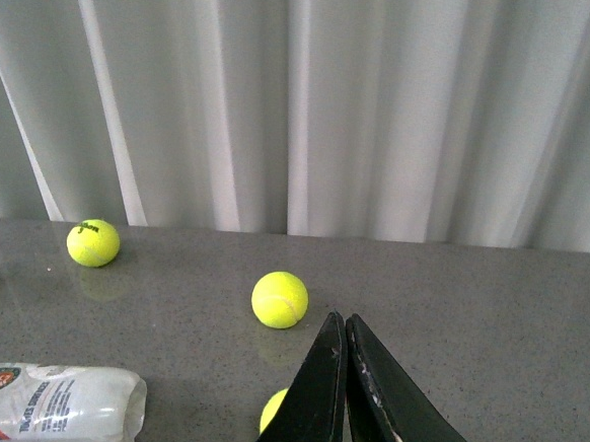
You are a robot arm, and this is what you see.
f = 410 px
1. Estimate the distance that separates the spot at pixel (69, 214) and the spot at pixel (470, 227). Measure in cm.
70.8 centimeters
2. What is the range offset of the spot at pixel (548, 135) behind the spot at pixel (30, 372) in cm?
23.3 centimeters
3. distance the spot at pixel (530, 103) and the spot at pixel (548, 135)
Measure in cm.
5.4 centimeters
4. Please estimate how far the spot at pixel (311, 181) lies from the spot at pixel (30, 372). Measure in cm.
43.0 centimeters
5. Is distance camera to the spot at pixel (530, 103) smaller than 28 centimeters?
No
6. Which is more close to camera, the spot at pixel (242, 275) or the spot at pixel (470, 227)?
The spot at pixel (242, 275)
